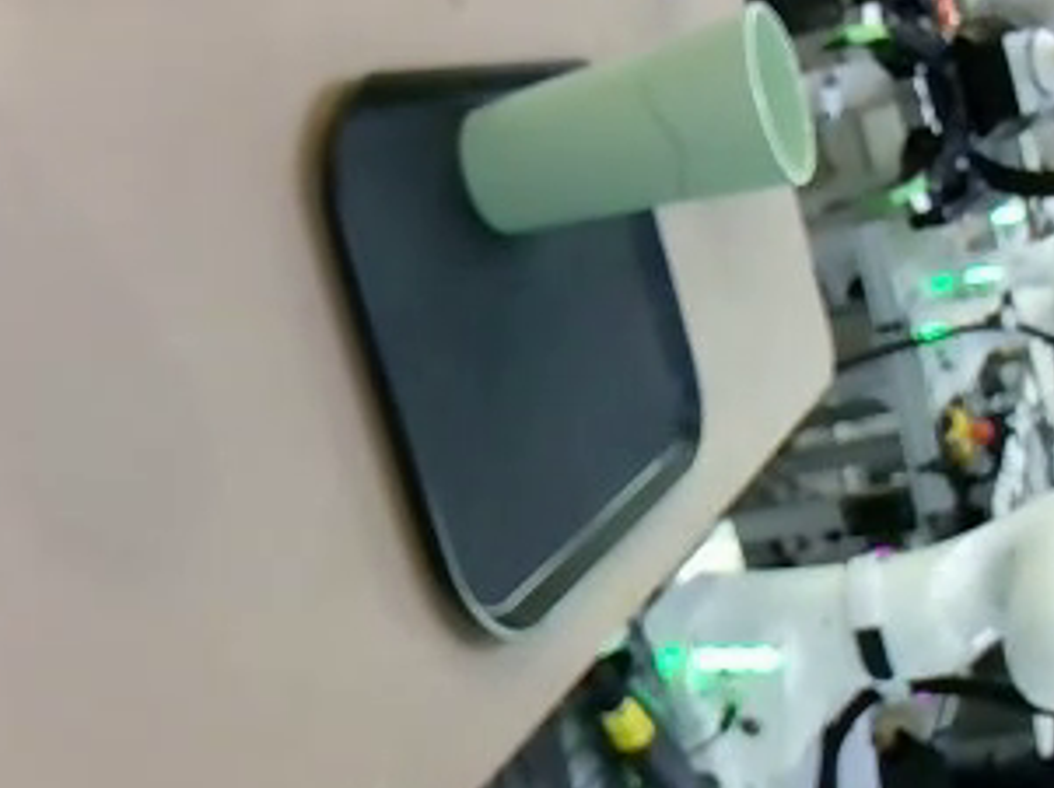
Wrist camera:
Question: Quick check: the mint cup at [688, 117] wider than 3 centimetres? Format: JSON
Answer: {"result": true}

Question: Please, the length of the mint cup at [688, 117] in centimetres? No need to be exact. Format: JSON
Answer: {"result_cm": 17}

Question: what depth is the mint cup at [688, 117] at
I need it in centimetres. No need to be exact. Format: JSON
Answer: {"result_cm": 56}

